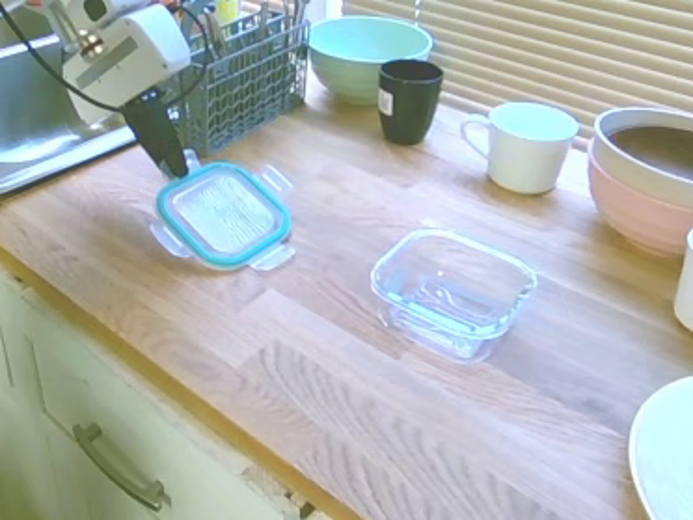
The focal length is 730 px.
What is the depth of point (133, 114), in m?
0.81
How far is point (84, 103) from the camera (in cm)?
85.3
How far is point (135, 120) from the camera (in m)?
0.81
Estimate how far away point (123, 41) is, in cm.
75.5
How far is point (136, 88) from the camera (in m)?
0.77
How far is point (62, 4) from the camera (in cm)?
75.6
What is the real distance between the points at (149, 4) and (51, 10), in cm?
11.1
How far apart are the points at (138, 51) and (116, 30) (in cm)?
3.1
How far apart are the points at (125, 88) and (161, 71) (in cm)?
7.0
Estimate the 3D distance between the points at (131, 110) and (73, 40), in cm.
9.9
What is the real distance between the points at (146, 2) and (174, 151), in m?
0.17
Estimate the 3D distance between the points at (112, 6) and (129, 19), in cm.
2.1
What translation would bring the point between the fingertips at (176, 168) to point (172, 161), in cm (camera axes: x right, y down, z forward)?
-0.3, -0.8, -1.3
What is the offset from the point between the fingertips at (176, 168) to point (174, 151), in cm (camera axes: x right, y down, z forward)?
-0.1, -1.9, -1.0
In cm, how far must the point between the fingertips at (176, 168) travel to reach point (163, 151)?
2.8
